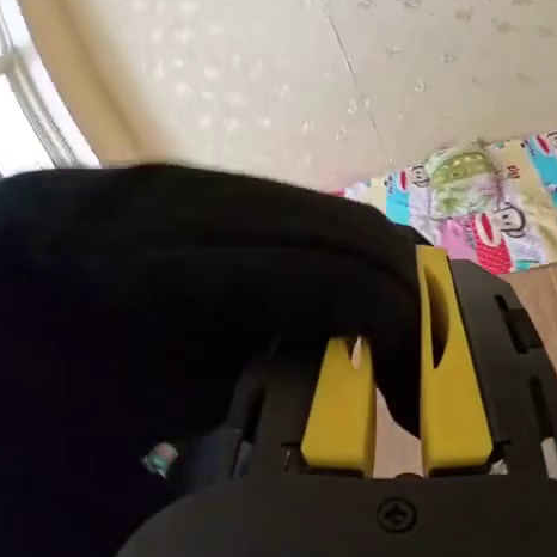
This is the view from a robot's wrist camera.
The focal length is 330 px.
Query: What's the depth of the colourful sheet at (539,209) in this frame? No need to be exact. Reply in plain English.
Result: The z-distance from the camera to the colourful sheet at (539,209) is 0.81 meters.
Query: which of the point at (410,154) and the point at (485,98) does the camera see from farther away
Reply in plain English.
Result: Of the point at (410,154) and the point at (485,98), the one farther from the camera is the point at (410,154).
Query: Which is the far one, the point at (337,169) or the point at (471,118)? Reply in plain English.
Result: Of the point at (337,169) and the point at (471,118), the more distant from the viewpoint is the point at (337,169).
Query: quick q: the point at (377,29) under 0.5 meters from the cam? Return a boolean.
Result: False
